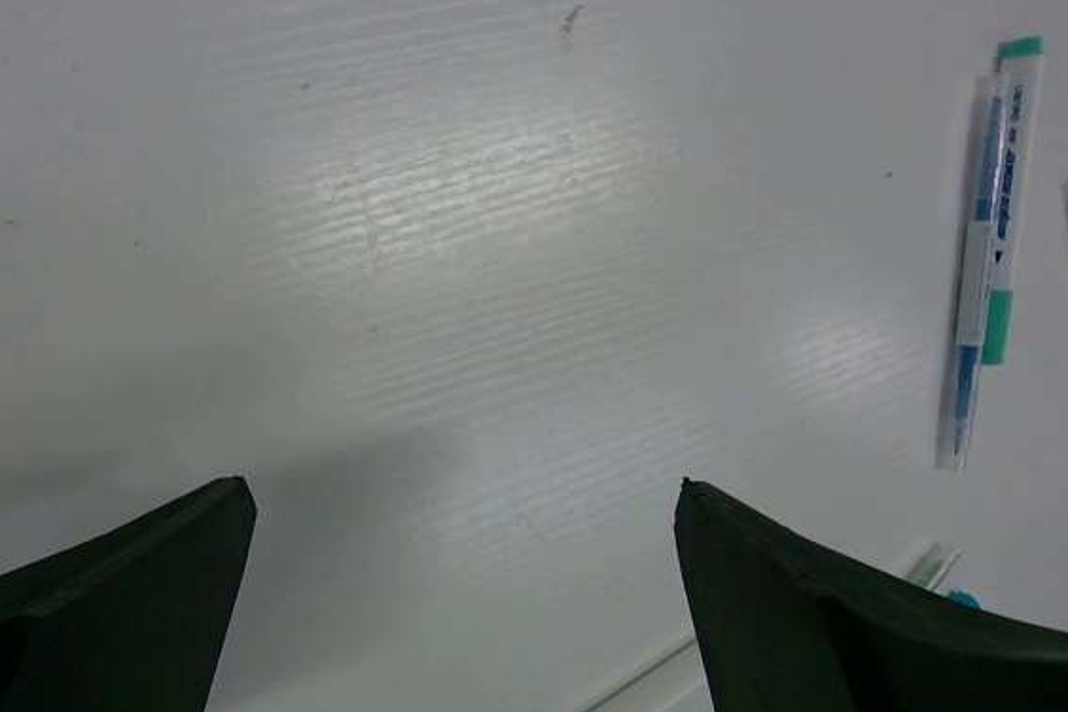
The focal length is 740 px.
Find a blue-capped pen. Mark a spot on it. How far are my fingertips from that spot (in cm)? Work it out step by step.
Where the fingertips would meet: at (456, 498), depth ≈ 14.9 cm
Blue-capped pen: at (995, 88), depth ≈ 27.9 cm
Ahead = object depth − fingertip depth = 27.9 − 14.9 = 13.0 cm
Right of the fingertips ≈ 19.8 cm
Down from the fingertips ≈ -13.9 cm
Total distance = √(ahead² + right² + down²) = √(13.0² + 19.8² + (-13.9)²) = 27.5 cm
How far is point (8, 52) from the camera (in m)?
0.15
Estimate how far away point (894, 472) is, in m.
0.30
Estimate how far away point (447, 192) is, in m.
0.20
